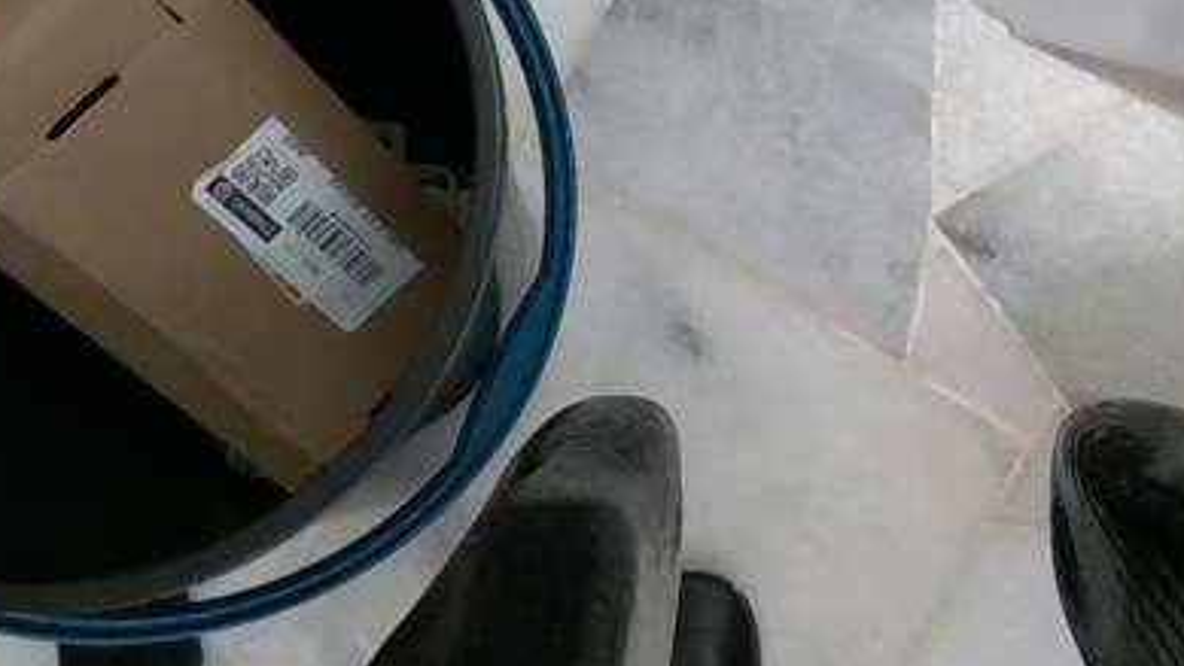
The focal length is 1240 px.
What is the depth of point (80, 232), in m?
0.52
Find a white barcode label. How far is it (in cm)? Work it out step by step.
Position in the image: (272, 196)
Edges: (233, 156), (381, 305)
Size in the image = √((381 − 233)² + (305 − 156)²) = 210 px
Actual size ≈ 9.5 cm
Distance = focal length × actual size / size in the image = 1240 × 9.5 / 210 = 56.1 cm
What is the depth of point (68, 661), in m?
0.63
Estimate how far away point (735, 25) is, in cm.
68.6
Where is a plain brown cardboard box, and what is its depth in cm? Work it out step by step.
Position in the image: (62, 183)
Edges: (73, 320), (285, 41)
Size in the image = √((285 − 73)² + (320 − 41)²) = 350 px
Actual size ≈ 15.2 cm
Distance = focal length × actual size / size in the image = 1240 × 15.2 / 350 = 53.9 cm
